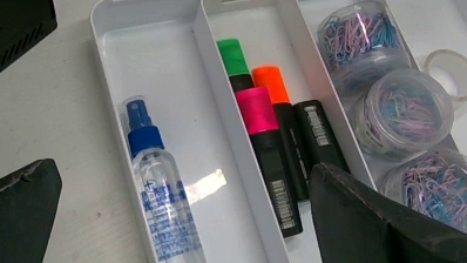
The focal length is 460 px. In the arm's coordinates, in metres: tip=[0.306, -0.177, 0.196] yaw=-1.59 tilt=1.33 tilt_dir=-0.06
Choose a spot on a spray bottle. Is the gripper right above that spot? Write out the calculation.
Spray bottle: pixel (163, 210)
Where the gripper would land: (144, 249)
Error right in the image ≈ 0.011 m
Error up in the image ≈ 0.024 m
Image right, in the arm's axes = (cos(yaw), sin(yaw)) = (cos(-1.59), sin(-1.59)) = (-0.019, -1.000)
Image up, in the arm's axes = (-sin(yaw), cos(yaw)) = (1.000, -0.019)
Move = error right × image right + error up × image up = 0.011 × (-0.019, -1.000) + 0.024 × (1.000, -0.019) = (0.024, -0.011) m
Target = tip + move = (0.306, -0.177) + (0.024, -0.011) = (0.330, -0.188) m
Length of the move = √(0.024² + (-0.011)²) = 0.026 m
Lined up (within 0.02 m)? 0.026 ≥ 0.02, so no
